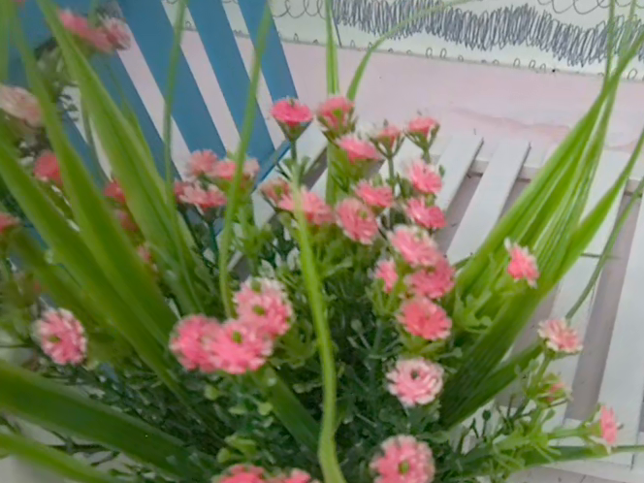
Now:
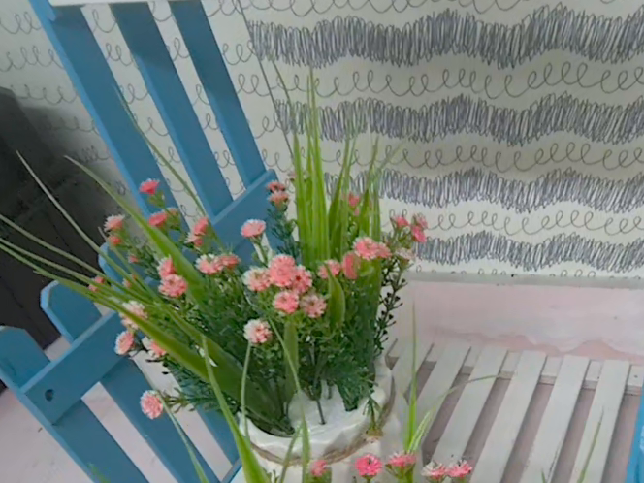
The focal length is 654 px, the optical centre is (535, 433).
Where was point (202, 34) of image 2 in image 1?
out of view
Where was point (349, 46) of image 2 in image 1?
out of view
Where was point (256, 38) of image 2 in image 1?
out of view
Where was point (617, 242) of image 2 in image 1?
out of view
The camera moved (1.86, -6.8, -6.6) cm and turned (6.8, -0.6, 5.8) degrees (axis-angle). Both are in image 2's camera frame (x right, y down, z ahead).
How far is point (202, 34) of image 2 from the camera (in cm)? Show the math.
In image 1: out of view, so can't triangulate
Depth ≈ 36.8 cm
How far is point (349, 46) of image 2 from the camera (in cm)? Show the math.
In image 1: out of view, so can't triangulate
Depth ≈ 50.3 cm
